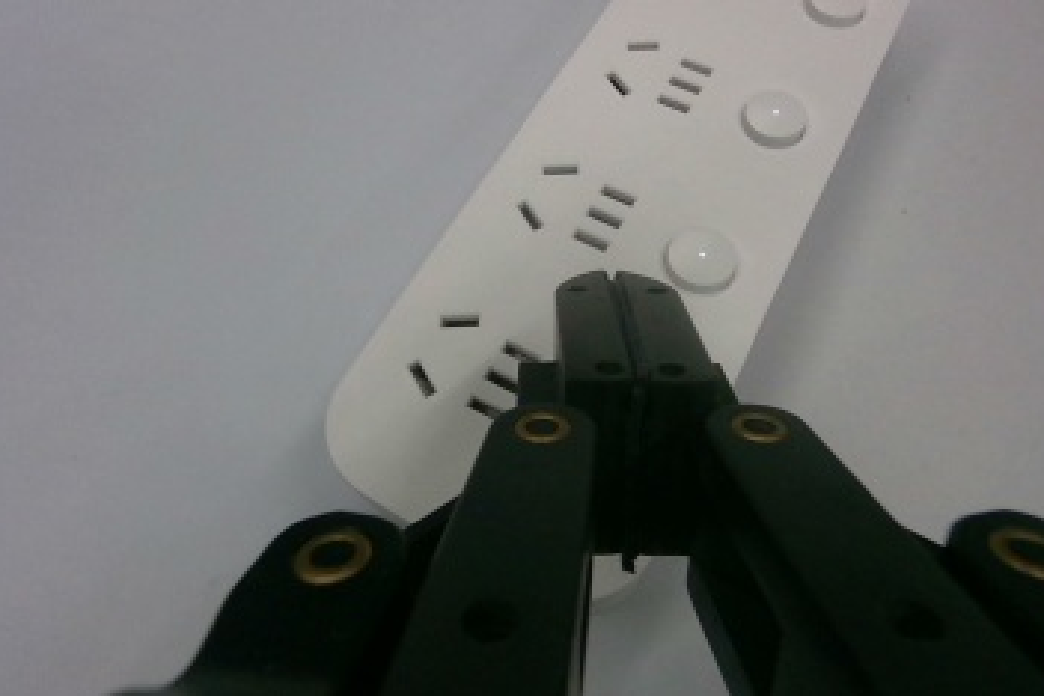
### Which way does the round button at (771, 117) travel if it's shoved outward, away from the photo's middle, left or right?
Right

### If this photo were cropped to just its right half, would most of the round button at (771, 117) survive the crop?
Yes

